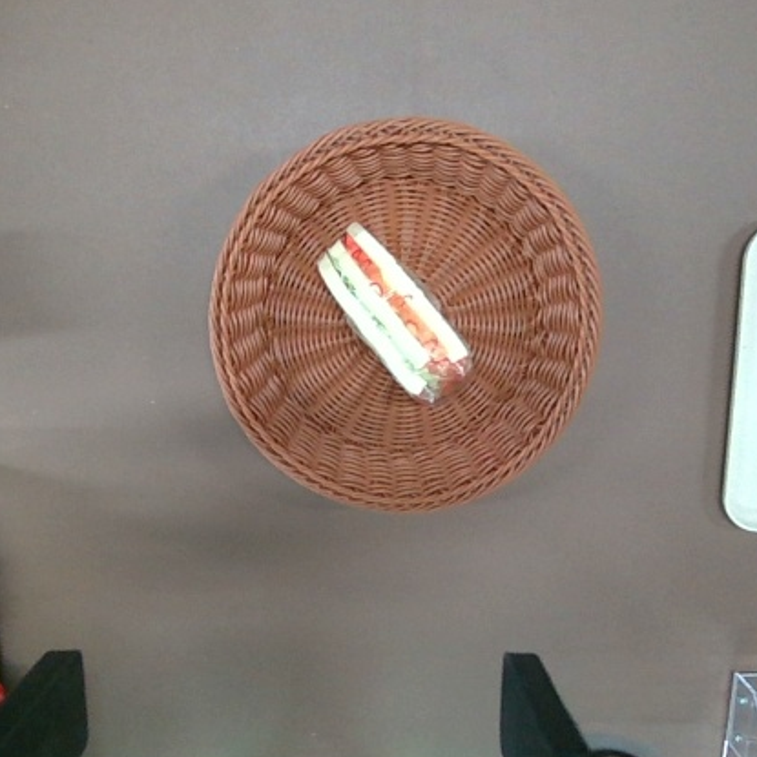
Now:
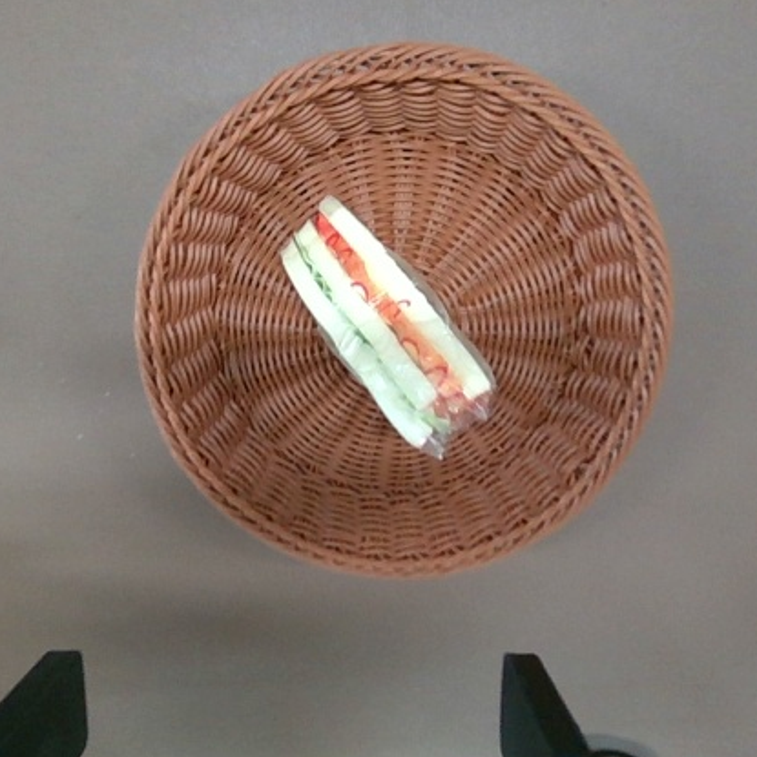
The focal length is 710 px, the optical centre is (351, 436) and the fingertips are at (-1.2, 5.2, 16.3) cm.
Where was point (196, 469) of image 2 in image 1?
[248, 422]
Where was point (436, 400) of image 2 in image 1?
[430, 362]
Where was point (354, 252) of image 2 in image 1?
[372, 262]
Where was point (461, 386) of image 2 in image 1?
[447, 353]
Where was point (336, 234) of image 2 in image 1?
[359, 249]
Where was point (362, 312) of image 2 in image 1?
[377, 304]
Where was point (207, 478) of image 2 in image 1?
[256, 429]
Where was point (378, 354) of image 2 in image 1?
[388, 332]
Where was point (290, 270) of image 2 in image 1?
[325, 275]
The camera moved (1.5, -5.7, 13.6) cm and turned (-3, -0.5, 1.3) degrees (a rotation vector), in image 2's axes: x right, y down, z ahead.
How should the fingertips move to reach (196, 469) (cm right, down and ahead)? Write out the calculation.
Same point in image 1: (248, 422)
Lens distortion: small
With the camera's turn undone = (248, 422) rotated by (3, 0.5, -1.3) degrees = (253, 387)
Disparity in y = 387 − 469 = -82 px
Pixels from centre = 387 − 436 = -49 px
Depth = (focal length × move down − pixels from centre × move ahead) / disparity = (710 × (-5.7) − (-49) × 13.6) / (-82) = (-4047 − (-666.4)) / (-82) = -3380.6 / (-82) = 41.2 cm
Right of the camera = (x − centre x) × depth / focal length = (196 − 351) × 41.2 / 710 = -9.0 cm
Down from the camera = (y − centre y) × depth / focal length = (469 − 436) × 41.2 / 710 = 1.9 cm
From the fingertips = (right, down, depth) − fingertips = (-9.0, 1.9, 41.2) − (-1.2, 5.2, 16.3) = (-7.8, -3.3, 24.9) cm
Between the fingers? no
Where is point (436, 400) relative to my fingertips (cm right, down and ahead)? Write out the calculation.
Same point in image 1: (430, 362)
Lens distortion: small
With the camera's turn undone = (430, 362) rotated by (3, 0.5, -1.3) degrees = (435, 322)
Disparity in y = 322 − 400 = -78 px
Pixels from centre = 322 − 436 = -114 px
Depth = (focal length × move down − pixels from centre × move ahead) / disparity = (710 × (-5.7) − (-114) × 13.6) / (-78) = (-4047 − (-1550.4)) / (-78) = -2496.6 / (-78) = 32.0 cm
Right of the camera = (x − centre x) × depth / focal length = (436 − 351) × 32.0 / 710 = 3.8 cm
Down from the camera = (y − centre y) × depth / focal length = (400 − 436) × 32.0 / 710 = -1.6 cm
From the fingertips = (right, down, depth) − fingertips = (3.8, -1.6, 32.0) − (-1.2, 5.2, 16.3) = (5.0, -6.8, 15.7) cm
Between the fingers? no
